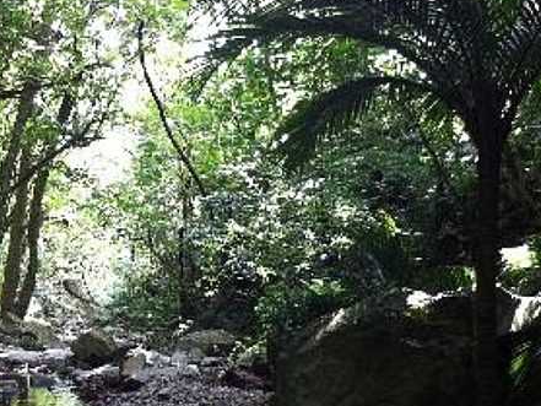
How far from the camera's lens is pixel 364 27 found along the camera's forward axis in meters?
7.24

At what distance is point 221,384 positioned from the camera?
516 inches

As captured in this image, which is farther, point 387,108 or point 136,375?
point 136,375

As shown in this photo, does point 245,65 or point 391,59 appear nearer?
point 391,59

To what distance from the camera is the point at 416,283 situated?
31.7ft

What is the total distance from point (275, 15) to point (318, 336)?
3.11 meters

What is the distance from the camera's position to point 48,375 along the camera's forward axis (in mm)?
15985

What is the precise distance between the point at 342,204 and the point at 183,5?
5814 mm

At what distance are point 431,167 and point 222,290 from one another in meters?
7.99

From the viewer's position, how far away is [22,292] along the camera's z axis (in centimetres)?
2785

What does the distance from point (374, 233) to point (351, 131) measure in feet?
9.98

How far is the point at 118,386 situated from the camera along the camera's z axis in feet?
46.6

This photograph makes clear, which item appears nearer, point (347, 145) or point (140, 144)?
point (347, 145)

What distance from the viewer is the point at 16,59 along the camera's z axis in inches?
544

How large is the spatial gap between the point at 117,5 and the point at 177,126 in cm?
625

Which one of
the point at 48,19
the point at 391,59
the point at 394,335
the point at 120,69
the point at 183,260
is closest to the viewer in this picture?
the point at 394,335

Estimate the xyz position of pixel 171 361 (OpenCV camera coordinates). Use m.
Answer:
(-1.87, 2.98, 16.23)

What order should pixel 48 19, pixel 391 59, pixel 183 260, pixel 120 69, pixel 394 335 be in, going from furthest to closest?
pixel 183 260 > pixel 120 69 > pixel 48 19 > pixel 391 59 > pixel 394 335

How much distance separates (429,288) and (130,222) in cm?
1572

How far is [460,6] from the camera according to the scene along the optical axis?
6838 mm

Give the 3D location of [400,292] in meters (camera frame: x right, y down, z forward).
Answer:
(1.24, 0.85, 8.24)

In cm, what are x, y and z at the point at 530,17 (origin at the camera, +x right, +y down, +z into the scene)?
(208, -148, 688)

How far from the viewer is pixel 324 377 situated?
8.04 metres
